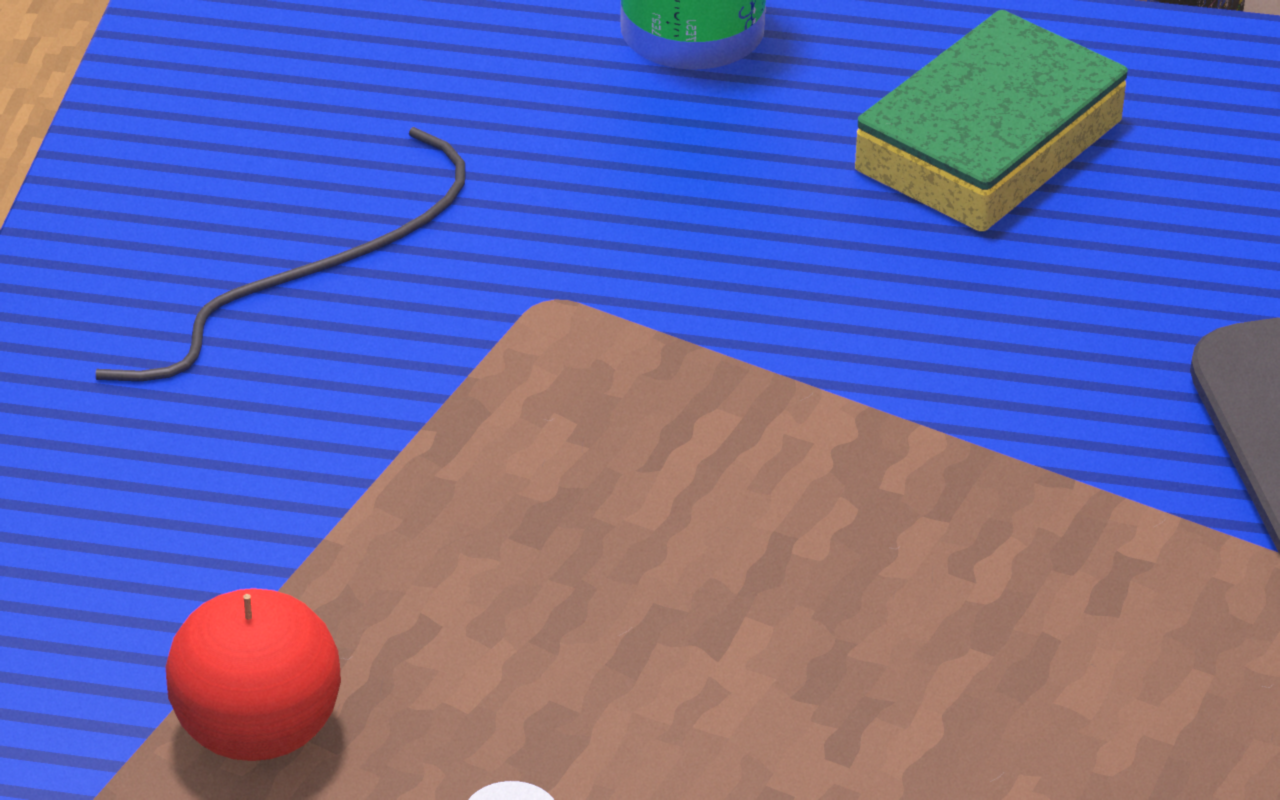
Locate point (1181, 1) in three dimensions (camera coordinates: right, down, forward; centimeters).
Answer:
(36.2, -26.6, 246.6)

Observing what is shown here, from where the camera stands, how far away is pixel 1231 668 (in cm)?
136.7

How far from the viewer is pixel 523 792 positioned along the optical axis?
1127mm

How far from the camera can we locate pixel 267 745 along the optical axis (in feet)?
4.265

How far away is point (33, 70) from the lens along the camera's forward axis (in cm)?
307.7

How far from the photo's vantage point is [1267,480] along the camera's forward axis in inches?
56.28

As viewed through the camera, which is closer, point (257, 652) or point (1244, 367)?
point (257, 652)

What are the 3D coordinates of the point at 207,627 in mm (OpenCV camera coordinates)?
(-152, 80, 1300)

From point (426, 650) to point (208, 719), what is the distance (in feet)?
0.347

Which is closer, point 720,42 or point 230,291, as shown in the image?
point 230,291

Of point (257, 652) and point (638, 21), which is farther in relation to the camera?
point (638, 21)

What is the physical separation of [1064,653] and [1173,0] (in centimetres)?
117.2

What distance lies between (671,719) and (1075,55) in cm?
41.7

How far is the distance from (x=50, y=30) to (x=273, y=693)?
1913mm

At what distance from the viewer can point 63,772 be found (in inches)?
52.17

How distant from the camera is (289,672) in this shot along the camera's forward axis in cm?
129.2

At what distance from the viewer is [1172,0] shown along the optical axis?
246.9 centimetres
